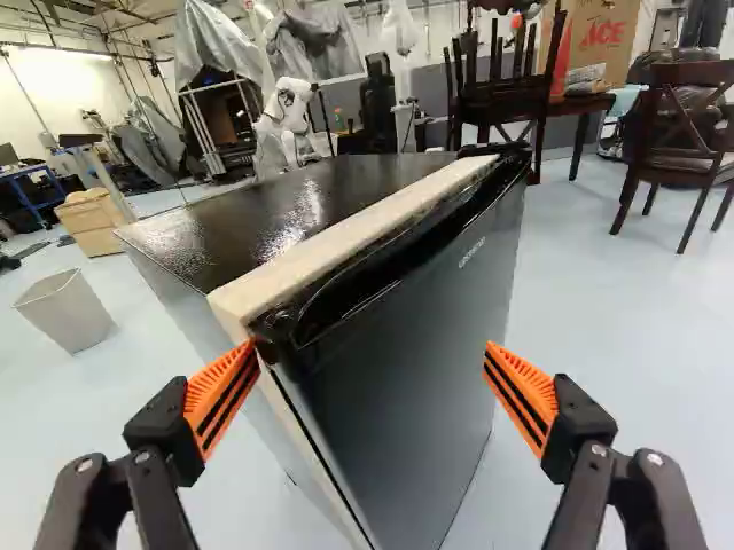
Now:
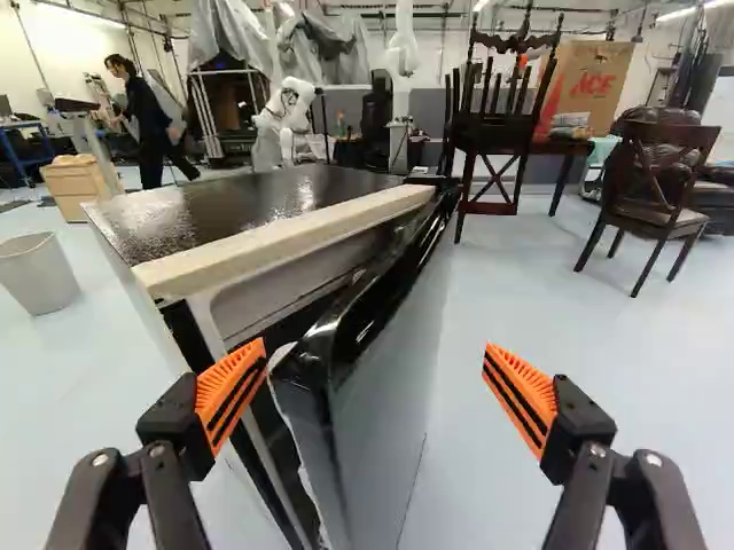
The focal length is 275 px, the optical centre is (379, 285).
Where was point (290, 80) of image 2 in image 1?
[284, 81]
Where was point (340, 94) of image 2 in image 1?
[335, 87]
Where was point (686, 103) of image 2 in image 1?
[698, 41]
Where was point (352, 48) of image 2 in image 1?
[339, 39]
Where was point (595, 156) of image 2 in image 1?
[617, 109]
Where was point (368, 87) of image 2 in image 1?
[363, 75]
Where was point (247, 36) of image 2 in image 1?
[231, 46]
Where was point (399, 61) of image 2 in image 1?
[396, 40]
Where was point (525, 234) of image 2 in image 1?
[549, 202]
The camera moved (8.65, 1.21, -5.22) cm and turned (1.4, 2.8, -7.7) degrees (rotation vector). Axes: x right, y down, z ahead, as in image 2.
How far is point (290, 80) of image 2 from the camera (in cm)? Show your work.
Match in image 1: (284, 81)
Lens distortion: small
Corrected for the turn = (284, 81) rotated by (-1.4, -2.8, 7.7) degrees = (299, 76)
Disparity in x = 299 − 290 = 9 px, too small to triangulate
Estimated depth ≈ 209.0 cm
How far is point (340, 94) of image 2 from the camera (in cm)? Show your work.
Match in image 1: (335, 87)
Lens distortion: small
Corrected for the turn = (335, 87) rotated by (-1.4, -2.8, 7.7) degrees = (348, 91)
Disparity in x = 348 − 340 = 8 px, too small to triangulate
Estimated depth ≈ 307.1 cm
